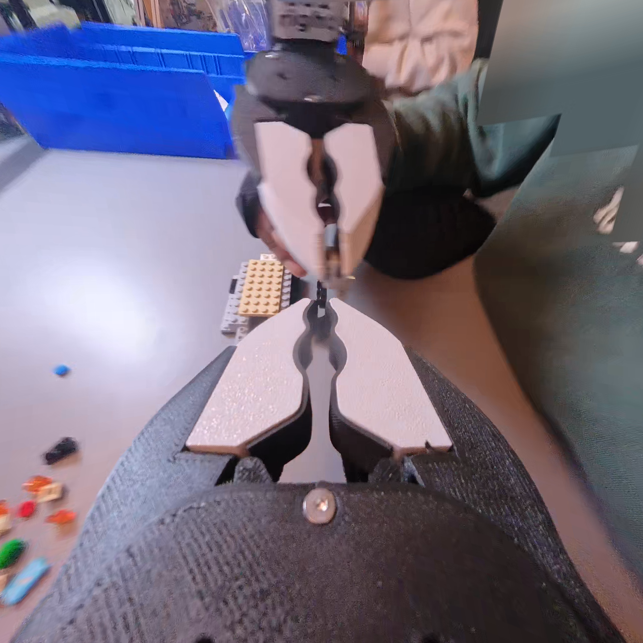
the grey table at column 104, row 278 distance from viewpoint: 0.258 m
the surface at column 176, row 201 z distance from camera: 0.338 m
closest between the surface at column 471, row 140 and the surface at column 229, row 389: the surface at column 229, row 389
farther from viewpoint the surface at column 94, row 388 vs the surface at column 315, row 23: the surface at column 94, row 388
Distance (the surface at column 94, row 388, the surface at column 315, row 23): 0.277 m
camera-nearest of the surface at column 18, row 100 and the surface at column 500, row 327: the surface at column 500, row 327
